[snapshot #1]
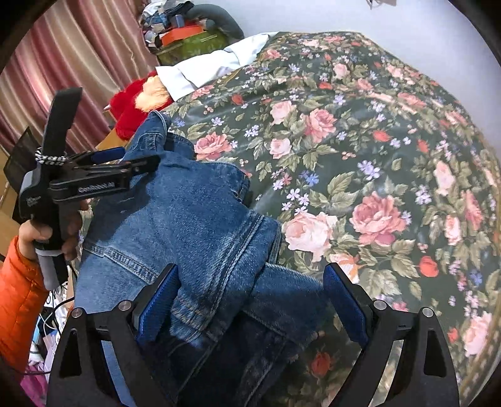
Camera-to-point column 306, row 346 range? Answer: 11.2cm.
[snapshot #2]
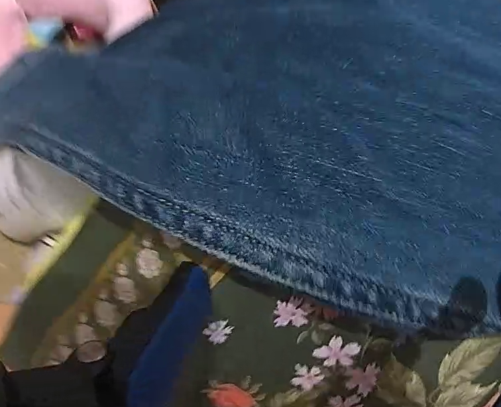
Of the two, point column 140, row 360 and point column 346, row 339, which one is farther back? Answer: Point column 346, row 339.
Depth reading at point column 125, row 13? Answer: 31.0cm.
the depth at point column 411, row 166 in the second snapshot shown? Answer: 13.9cm.
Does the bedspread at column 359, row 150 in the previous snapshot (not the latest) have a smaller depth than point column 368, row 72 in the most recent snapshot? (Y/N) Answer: N.
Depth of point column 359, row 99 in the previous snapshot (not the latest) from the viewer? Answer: 22.3cm.
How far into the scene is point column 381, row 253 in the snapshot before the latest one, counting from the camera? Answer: 15.0cm.
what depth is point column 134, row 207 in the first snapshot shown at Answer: 16.8cm.
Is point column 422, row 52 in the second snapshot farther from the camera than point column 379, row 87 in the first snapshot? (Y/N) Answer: N.
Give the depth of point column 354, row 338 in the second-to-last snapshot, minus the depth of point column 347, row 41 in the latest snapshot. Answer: -8.7cm.
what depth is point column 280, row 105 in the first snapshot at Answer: 27.8cm.
